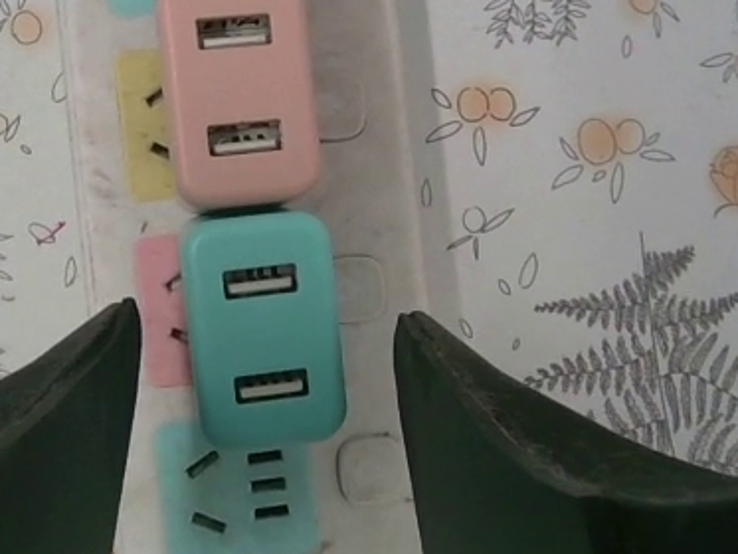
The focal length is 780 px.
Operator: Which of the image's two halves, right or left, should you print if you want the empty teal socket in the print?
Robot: left
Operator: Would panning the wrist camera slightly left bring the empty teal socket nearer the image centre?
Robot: yes
